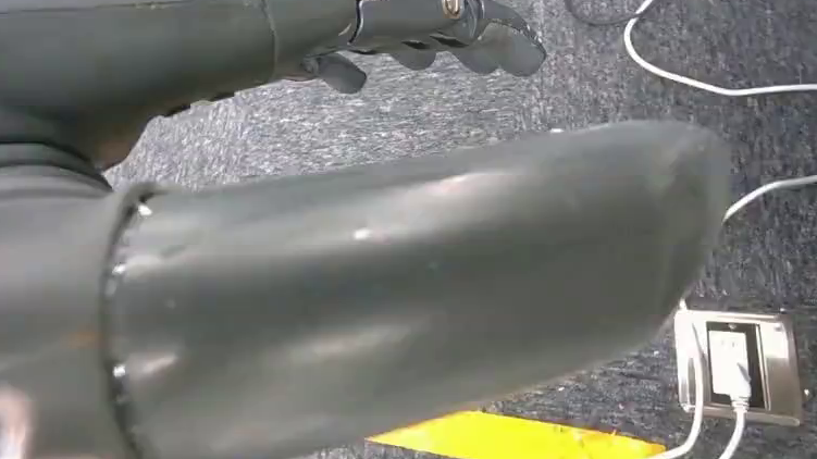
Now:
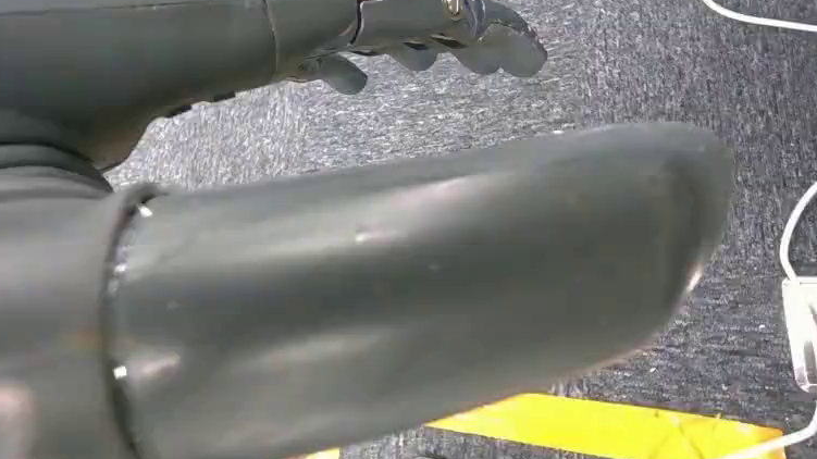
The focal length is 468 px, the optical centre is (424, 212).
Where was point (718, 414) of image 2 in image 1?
[614, 431]
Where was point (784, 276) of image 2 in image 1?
[678, 309]
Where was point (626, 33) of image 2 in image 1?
[560, 73]
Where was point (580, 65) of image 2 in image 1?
[517, 99]
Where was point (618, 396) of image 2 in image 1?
[529, 412]
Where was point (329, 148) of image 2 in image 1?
[270, 155]
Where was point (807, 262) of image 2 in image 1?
[697, 297]
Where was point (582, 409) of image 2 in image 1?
[497, 424]
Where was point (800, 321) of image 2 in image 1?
[687, 349]
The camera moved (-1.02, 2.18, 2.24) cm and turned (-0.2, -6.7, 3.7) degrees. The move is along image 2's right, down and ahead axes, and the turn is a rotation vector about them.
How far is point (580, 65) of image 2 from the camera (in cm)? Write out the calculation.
In image 1: (517, 99)
Lens distortion: small
With the camera's turn undone = (517, 99) rotated by (0.2, 6.7, -3.7) degrees = (568, 86)
Parallax in y = 86 − 65 = 21 px
Pixels from centre = 86 − 212 = -126 px
Depth = (focal length × move down − pixels from centre × move ahead) / parallax = (468 × 2.18 − (-126) × 2.24) / 21 = (1020.24 − (-282.24)) / 21 = 1302.48 / 21 = 62.0 cm
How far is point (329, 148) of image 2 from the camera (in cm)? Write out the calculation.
In image 1: (270, 155)
Lens distortion: small
With the camera's turn undone = (270, 155) rotated by (0.2, 6.7, -3.7) degrees = (325, 163)
Parallax in y = 163 − 148 = 15 px
Pixels from centre = 163 − 212 = -49 px
Depth = (focal length × move down − pixels from centre × move ahead) / parallax = (468 × 2.18 − (-49) × 2.24) / 15 = (1020.24 − (-109.76)) / 15 = 1130 / 15 = 75.3 cm
